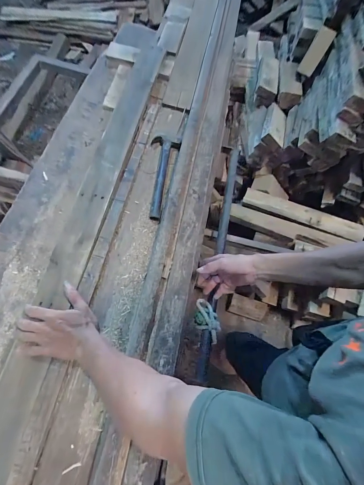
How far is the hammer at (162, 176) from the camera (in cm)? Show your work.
Edge pixels: (173, 138), (150, 219)
Real size across the line of sight ~ 22.7 cm
Size in the image = sqrt((173 - 150)**2 + (219 - 138)**2) = 84 px
Focal length ~ 240 px
Distance from the camera = focal length * real size / size in the image = 240 * 22.7 / 84 = 64.9 cm
